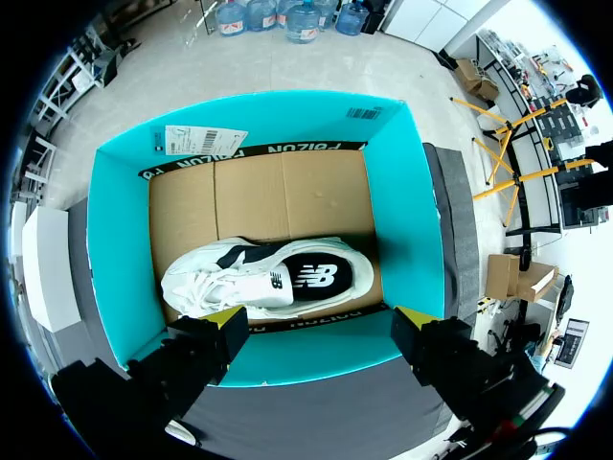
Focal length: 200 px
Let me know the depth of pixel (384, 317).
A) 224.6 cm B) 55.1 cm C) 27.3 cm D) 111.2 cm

C)

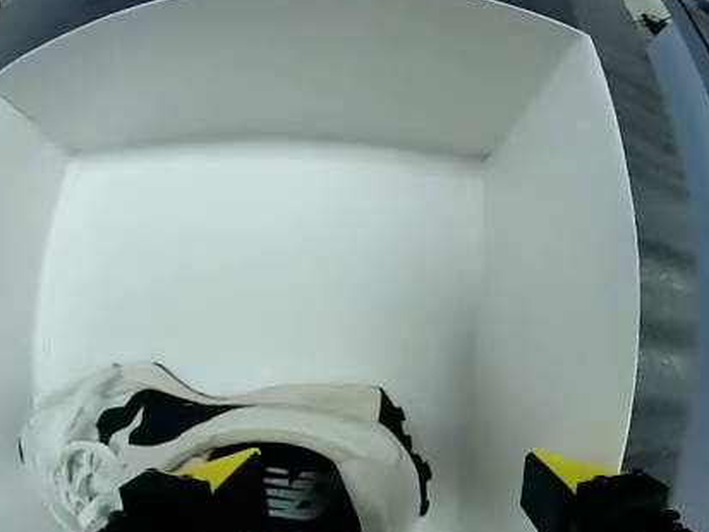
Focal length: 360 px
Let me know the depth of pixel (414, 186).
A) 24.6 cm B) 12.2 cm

A)

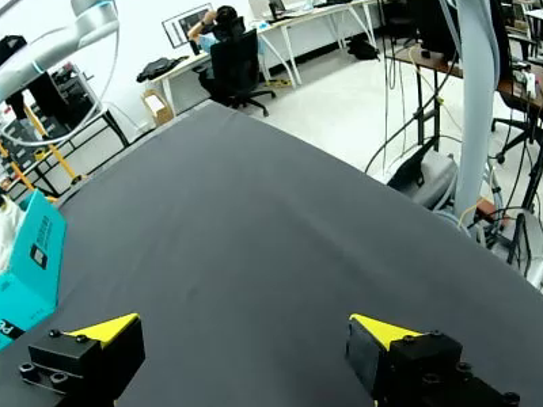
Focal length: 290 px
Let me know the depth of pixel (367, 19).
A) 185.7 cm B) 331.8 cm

B)

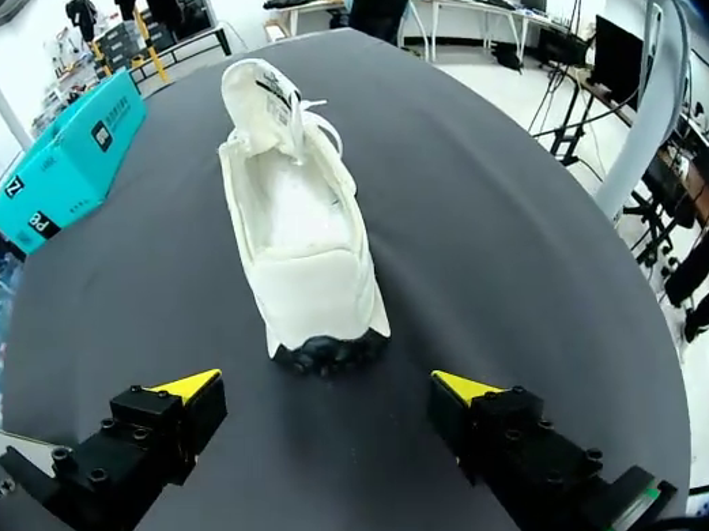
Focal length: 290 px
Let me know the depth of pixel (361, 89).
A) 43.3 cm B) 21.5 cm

A)

